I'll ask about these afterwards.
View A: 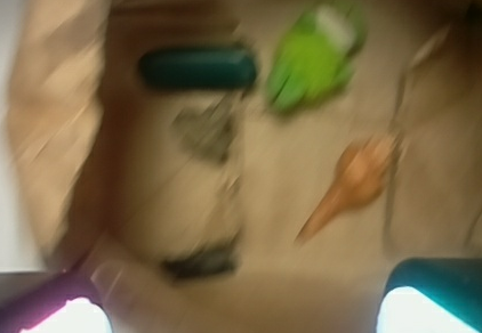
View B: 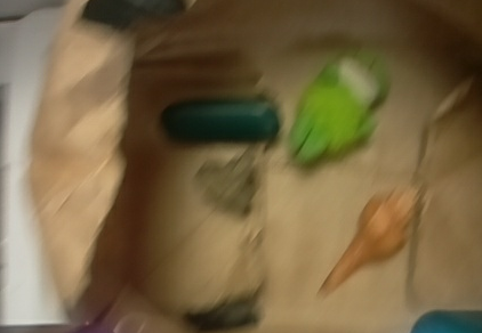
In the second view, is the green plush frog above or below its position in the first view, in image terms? Below.
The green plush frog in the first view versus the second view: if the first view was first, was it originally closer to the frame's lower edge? No.
